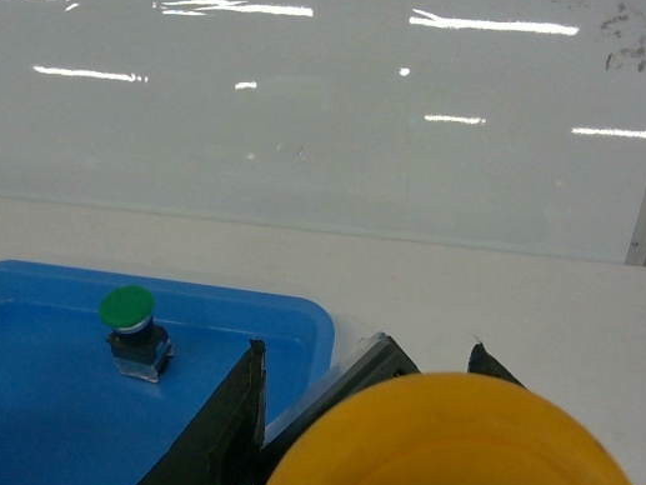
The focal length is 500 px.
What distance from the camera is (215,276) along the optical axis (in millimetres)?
488

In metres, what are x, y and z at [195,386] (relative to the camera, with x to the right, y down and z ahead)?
(-0.099, 0.112, 0.388)

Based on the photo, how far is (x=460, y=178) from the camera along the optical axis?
1.749 feet

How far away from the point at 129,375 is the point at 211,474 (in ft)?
1.19

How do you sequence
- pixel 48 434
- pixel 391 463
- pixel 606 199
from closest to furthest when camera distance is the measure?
pixel 391 463
pixel 48 434
pixel 606 199

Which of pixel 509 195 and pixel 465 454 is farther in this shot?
pixel 509 195

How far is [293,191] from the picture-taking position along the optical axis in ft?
1.82

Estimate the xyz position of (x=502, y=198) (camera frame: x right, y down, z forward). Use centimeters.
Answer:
(19.0, -4.6, 53.7)

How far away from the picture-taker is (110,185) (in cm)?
57.7

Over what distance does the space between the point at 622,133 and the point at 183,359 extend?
0.47 meters

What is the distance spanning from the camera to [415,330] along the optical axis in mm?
445

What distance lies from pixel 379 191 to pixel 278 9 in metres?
0.21

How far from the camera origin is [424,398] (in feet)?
0.23

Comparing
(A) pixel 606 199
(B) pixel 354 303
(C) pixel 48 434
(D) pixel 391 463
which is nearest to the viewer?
(D) pixel 391 463

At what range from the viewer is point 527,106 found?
50.4 centimetres

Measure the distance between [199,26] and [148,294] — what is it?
0.952ft

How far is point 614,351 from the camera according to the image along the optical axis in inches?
17.23

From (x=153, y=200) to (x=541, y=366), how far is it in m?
0.43

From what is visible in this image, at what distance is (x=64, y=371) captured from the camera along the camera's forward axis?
1.303ft

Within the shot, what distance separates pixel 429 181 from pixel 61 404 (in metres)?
0.40

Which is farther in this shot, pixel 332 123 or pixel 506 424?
pixel 332 123

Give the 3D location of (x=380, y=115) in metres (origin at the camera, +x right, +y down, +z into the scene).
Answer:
(0.058, -0.129, 0.518)

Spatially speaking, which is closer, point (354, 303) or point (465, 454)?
point (465, 454)
